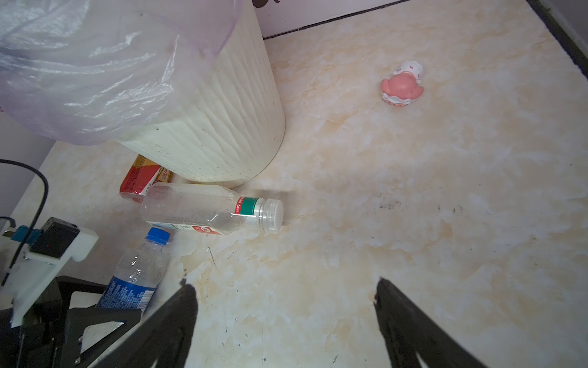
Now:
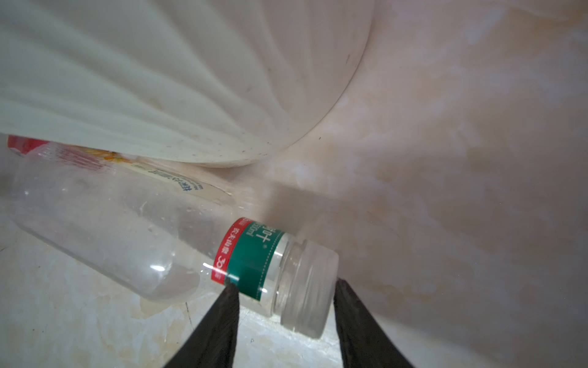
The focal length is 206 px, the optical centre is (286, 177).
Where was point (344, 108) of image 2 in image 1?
[279, 156]
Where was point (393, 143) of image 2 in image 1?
[297, 165]
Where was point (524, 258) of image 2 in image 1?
[339, 192]
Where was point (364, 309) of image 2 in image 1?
on the gripper
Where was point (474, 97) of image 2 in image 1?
[320, 146]
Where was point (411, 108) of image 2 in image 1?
[301, 153]
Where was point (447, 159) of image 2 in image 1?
[314, 167]
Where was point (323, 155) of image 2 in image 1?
[272, 174]
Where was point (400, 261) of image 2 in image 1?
[304, 205]
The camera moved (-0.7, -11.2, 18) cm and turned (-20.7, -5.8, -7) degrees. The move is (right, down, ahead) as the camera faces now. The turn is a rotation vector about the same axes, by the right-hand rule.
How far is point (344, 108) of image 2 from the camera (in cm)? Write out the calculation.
Match in image 1: (279, 156)
Lens distortion: small
Without the rotation = (279, 156) rotated by (20.7, 5.8, 7) degrees = (308, 75)
Shift in x = 308 − 344 = -36 px
Pixels from centre = 308 − 286 = 22 px
Depth = (focal length × move right − pixels from centre × move ahead) / shift = (206 × (-0.7) − 22 × 18) / (-36) = (-144.2 − 396) / (-36) = -540.2 / (-36) = 15.0 cm
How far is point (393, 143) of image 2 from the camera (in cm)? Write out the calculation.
Match in image 1: (297, 165)
Lens distortion: small
Without the rotation = (297, 165) rotated by (20.7, 5.8, 7) degrees = (327, 88)
Shift in x = 327 − 393 = -66 px
Pixels from centre = 327 − 286 = 41 px
Depth = (focal length × move right − pixels from centre × move ahead) / shift = (206 × (-0.7) − 41 × 18) / (-66) = (-144.2 − 738) / (-66) = -882.2 / (-66) = 13.4 cm
